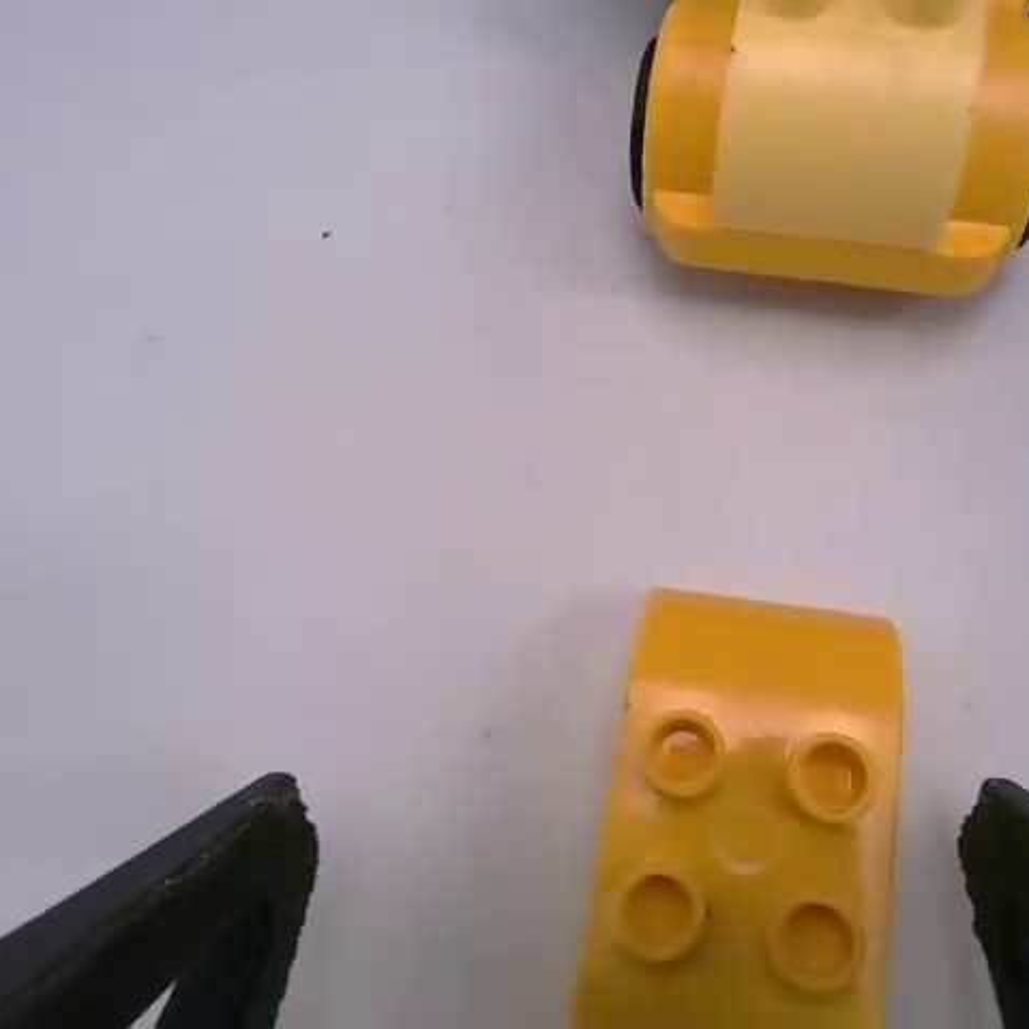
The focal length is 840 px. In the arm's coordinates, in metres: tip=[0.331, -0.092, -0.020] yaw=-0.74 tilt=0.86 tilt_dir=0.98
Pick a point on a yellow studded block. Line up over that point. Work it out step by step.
Yellow studded block: at (742, 890)
Spot straight below the gripper: (633, 826)
Gap right in the image ≈ 0.012 m
Gap up in the image ≈ -0.006 m
Image right, in the arm's axes = (cos(yaw), sin(yaw)) = (cos(-0.74), sin(-0.74)) = (0.738, -0.674)
Image up, in the arm's axes = (-sin(yaw), cos(yaw)) = (0.674, 0.738)
Move = gap right · image right + gap up · image up = 0.012 · (0.738, -0.674) + (-0.006) · (0.674, 0.738) = (0.005, -0.013) m
Target = tip + move = (0.331, -0.092) + (0.005, -0.013) = (0.336, -0.105) m
Distance to move = √(0.005² + (-0.013)²) = 0.014 m
Already lined up (within 0.02 m)? 0.014 < 0.02, so yes
